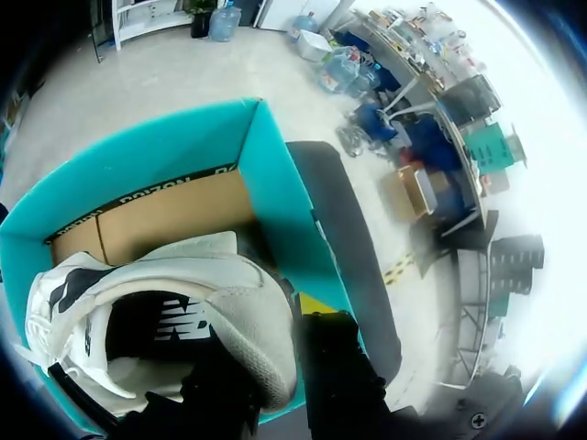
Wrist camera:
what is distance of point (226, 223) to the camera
Maybe 27.1cm.
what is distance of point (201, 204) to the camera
Maybe 26.1cm.
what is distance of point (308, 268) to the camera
Maybe 19.1cm.
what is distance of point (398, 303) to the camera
Maybe 143.5cm.
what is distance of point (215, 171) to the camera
Maybe 26.8cm.
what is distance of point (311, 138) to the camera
Maybe 133.0cm.
